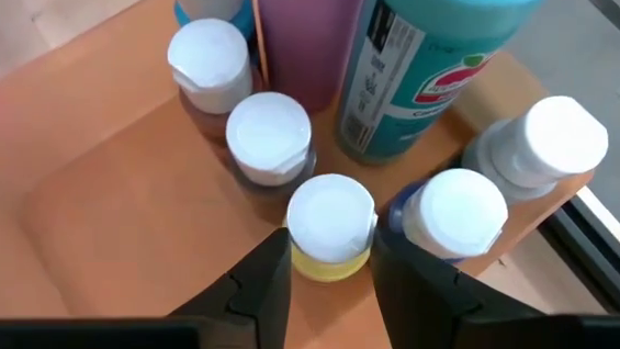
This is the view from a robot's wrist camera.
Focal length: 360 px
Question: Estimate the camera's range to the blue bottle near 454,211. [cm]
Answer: 11 cm.

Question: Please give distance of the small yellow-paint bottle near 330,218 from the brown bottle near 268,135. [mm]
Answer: 32 mm.

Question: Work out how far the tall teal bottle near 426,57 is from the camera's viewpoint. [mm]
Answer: 107 mm.

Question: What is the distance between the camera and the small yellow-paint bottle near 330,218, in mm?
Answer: 101 mm.

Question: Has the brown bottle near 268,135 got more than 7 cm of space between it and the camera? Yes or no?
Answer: Yes.

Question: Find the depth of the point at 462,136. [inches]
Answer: 8 in.

